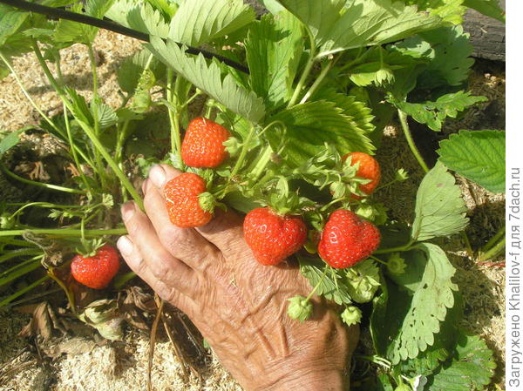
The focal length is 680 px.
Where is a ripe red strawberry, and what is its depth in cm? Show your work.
Location: (273, 235)
Endpoints: (243, 229), (304, 241)
Span in pixels = √((304 - 243)² + (241 - 229)²) = 62 px
Physical span ≈ 3.9 cm
Distance from the camera = focal length × physical span / span in pixels = 680 × 3.9 / 62 = 42.8 cm
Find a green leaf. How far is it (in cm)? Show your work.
Location: (414, 310)
Endpoints: (386, 356), (445, 255)
Span in pixels = √((445 - 386)² + (356 - 255)²) = 117 px
Physical span ≈ 8.4 cm
Distance from the camera = focal length × physical span / span in pixels = 680 × 8.4 / 117 = 48.8 cm
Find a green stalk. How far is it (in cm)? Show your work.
Location: (89, 131)
Endpoints: (33, 40), (141, 207)
Span in pixels = √((141 - 33)² + (207 - 40)²) = 199 px
Physical span ≈ 14.4 cm
Distance from the camera = focal length × physical span / span in pixels = 680 × 14.4 / 199 = 49.2 cm
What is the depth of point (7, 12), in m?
0.402
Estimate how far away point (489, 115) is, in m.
0.629
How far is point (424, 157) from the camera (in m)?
0.610
